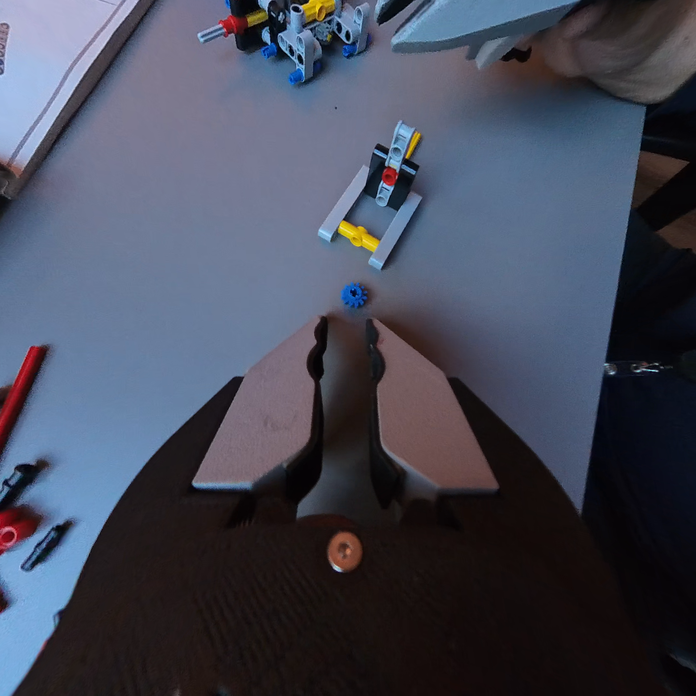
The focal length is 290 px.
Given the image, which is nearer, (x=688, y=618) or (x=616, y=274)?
(x=616, y=274)

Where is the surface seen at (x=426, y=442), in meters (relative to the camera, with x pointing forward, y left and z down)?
(0.074, -0.020, 0.024)

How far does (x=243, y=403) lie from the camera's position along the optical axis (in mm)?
85

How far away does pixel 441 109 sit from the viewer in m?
0.198

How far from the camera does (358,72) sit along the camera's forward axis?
0.197 meters

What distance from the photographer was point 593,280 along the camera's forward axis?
0.181 metres

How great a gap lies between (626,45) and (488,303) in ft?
0.562

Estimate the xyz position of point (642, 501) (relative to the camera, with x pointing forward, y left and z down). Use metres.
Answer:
(0.217, -0.219, 0.114)

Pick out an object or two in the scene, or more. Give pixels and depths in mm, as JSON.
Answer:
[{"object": "red axle", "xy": [22, 388], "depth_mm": 128}, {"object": "grey table", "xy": [150, 226], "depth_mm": 155}, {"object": "small blue gear", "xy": [354, 295], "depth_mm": 156}, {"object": "grey frame sub-assembly", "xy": [371, 203], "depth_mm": 175}, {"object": "larger multi-coloured assembly", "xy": [293, 34], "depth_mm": 175}]

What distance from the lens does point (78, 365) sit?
13.6cm

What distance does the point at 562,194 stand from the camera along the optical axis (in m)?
0.193

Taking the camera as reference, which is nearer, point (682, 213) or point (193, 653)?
point (193, 653)

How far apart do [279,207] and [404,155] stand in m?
0.072

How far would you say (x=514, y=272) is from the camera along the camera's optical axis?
176 mm

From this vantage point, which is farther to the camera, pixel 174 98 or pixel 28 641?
pixel 174 98

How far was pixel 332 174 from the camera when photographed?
176mm

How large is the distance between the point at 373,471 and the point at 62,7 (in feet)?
1.019

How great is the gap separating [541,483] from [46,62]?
0.988ft
